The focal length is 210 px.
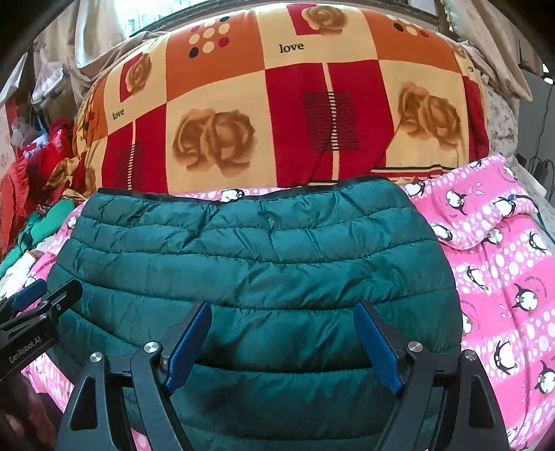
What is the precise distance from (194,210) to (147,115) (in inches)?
17.79

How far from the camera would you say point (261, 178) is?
1.376ft

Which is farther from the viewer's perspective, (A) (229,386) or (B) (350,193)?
(B) (350,193)

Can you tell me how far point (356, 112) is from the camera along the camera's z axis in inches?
14.30

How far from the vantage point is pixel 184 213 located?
0.701 ft

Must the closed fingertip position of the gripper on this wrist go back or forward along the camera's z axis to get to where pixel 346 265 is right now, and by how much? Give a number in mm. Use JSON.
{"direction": "forward", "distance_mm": 30}

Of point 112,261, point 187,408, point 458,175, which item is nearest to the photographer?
point 187,408

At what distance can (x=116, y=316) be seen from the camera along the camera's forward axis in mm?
127

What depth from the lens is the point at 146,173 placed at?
0.448 metres

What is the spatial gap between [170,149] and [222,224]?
1.213 ft

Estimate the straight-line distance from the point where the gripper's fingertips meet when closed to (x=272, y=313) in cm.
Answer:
0.9

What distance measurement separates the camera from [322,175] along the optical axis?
15.91 inches

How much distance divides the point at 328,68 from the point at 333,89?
0.056m

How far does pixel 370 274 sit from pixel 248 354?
10.5 cm

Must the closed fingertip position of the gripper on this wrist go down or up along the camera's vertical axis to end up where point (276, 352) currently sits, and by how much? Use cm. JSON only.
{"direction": "down", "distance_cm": 2.6}

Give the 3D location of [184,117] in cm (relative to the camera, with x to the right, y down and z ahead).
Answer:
(-22.3, -30.2, 40.1)

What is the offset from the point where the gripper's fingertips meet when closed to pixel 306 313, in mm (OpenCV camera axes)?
(16, 7, 3)

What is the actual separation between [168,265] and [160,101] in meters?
0.507

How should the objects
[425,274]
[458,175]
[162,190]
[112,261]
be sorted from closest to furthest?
[425,274]
[112,261]
[458,175]
[162,190]

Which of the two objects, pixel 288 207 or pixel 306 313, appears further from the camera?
pixel 288 207

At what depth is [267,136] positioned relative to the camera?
397 mm

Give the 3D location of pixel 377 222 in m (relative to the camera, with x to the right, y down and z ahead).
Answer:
(0.088, -0.021, 0.178)

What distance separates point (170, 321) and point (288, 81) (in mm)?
467

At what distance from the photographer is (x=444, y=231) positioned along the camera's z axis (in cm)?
28.6

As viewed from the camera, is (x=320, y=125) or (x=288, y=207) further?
(x=320, y=125)

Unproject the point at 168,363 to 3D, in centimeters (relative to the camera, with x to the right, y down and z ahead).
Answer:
(-4.3, 4.5, 6.5)

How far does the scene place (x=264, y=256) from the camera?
171 millimetres
